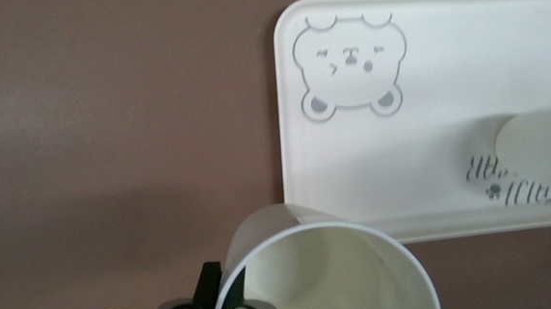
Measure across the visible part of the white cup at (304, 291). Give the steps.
Real size ≈ 7.8 cm
Opposite edges: (219, 292), (434, 291)
Apparent size = √((434 - 219)² + (292 - 291)²) = 215 px
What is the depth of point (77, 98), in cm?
31.1
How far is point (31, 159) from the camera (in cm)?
31.4
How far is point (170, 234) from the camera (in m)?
0.334
